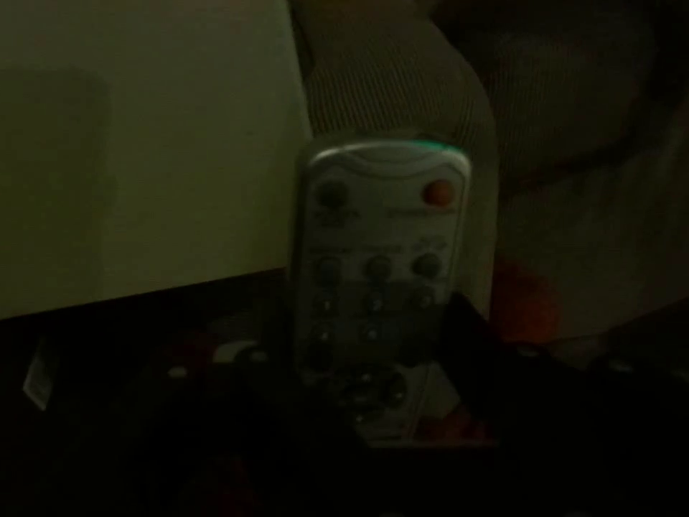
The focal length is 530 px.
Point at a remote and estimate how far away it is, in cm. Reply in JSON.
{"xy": [383, 185], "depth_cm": 14.0}
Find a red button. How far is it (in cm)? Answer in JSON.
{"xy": [438, 191], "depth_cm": 14.2}
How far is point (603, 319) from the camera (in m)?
0.907
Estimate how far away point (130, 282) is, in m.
0.316
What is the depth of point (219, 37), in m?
0.223
